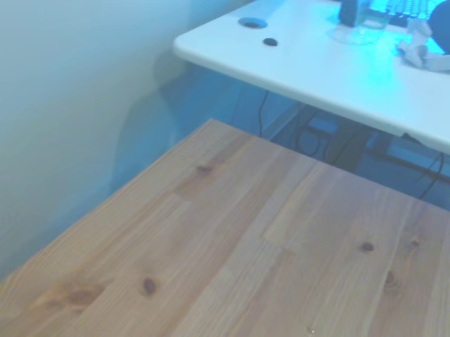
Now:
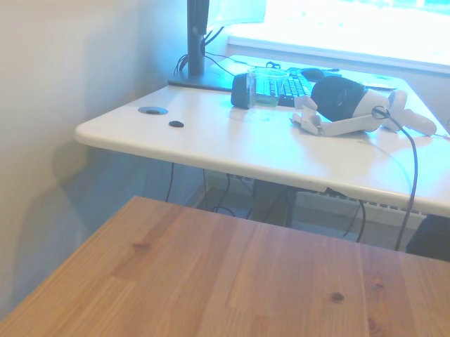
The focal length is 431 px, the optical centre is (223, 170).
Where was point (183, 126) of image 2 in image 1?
[276, 44]
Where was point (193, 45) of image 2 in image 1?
out of view
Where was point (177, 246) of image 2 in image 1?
[235, 174]
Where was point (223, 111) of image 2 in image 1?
[325, 28]
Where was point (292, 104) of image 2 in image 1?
[405, 26]
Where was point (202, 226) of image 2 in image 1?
[263, 158]
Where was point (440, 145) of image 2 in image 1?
out of view
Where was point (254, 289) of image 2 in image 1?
[291, 226]
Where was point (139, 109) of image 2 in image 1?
[239, 21]
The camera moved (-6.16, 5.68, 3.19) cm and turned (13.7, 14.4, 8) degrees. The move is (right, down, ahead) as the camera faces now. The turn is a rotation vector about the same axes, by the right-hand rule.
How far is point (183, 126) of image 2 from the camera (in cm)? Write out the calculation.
In image 1: (276, 44)
Lens distortion: small
With the camera's turn undone = (276, 44) rotated by (-13.7, -14.4, -8) degrees = (157, 152)
Disparity in x = 157 - 183 = -26 px
Pixels from centre = 157 - 223 = -66 px
Depth = (focal length * move right - pixels from centre * move ahead) / disparity = (431 * (-6.16) - (-66) * 3.19) / (-26) = (-2654.96 - (-210.54)) / (-26) = -2444.42 / (-26) = 94.0 cm
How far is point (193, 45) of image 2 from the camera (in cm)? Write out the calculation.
In image 1: out of view, so can't triangulate
Depth by eye ≈ 133.1 cm
